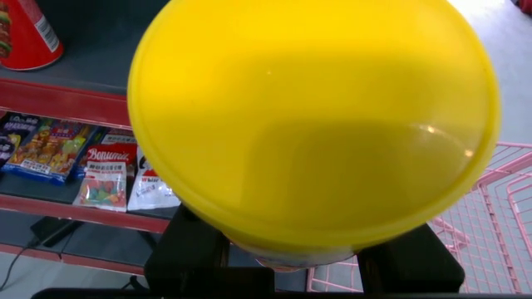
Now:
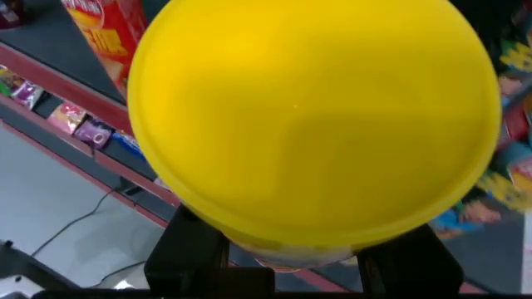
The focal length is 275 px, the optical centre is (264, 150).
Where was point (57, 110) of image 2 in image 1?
out of view
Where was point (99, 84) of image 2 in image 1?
out of view
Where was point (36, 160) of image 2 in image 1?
out of view
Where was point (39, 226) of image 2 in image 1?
out of view
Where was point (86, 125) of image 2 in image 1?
out of view
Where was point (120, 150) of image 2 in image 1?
[19, 182]
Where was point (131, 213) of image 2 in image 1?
[59, 269]
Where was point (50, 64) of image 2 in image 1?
out of view
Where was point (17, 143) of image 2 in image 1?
out of view
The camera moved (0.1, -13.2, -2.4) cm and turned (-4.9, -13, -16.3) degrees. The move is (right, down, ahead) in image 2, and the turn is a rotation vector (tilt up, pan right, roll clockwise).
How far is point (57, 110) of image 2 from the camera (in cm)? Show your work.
In image 1: out of view, so can't triangulate
Depth ≈ 87.4 cm
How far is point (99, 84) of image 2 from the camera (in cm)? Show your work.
In image 1: out of view, so can't triangulate
Depth ≈ 40.8 cm
